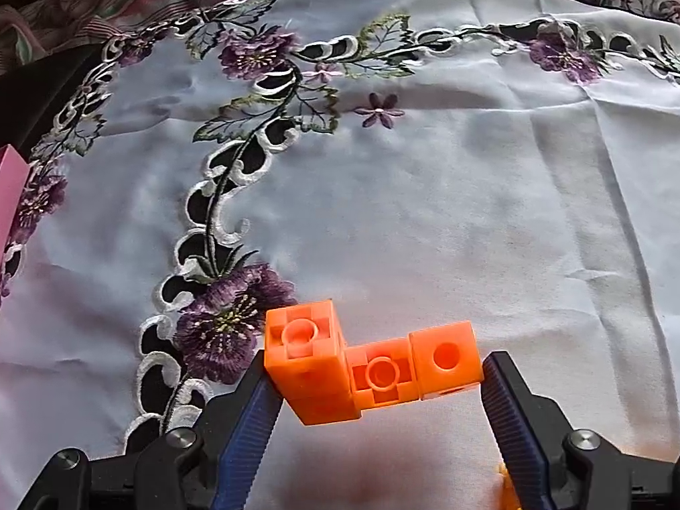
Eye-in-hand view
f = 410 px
Determine the physical width of the orange block located at x=448, y=364. Answer in a sentence. The span of the orange block located at x=448, y=364 from edge to edge is 1.9 centimeters.
